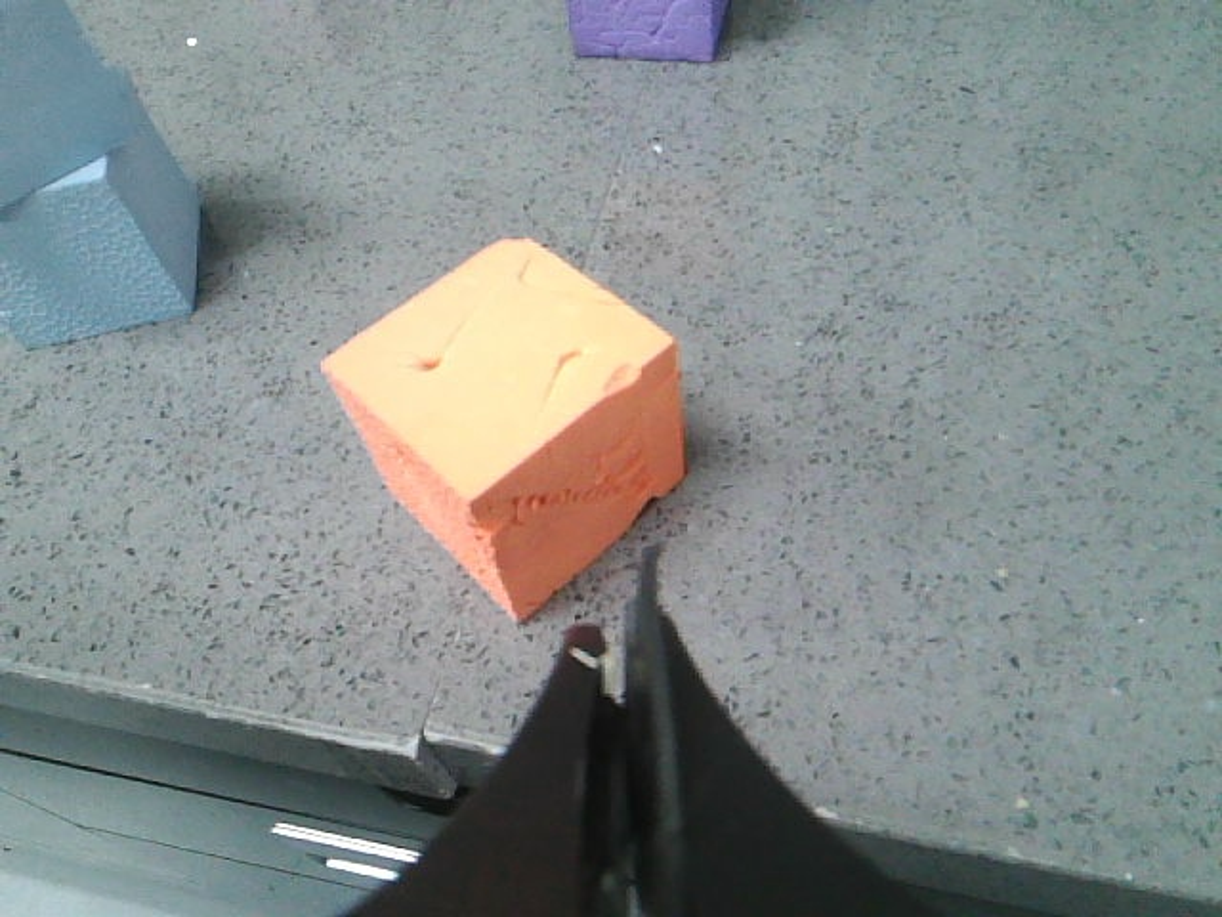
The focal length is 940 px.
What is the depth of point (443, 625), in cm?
24.7
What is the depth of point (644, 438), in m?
0.234
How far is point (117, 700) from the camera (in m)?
0.248
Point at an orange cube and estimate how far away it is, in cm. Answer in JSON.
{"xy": [510, 400], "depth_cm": 21.2}
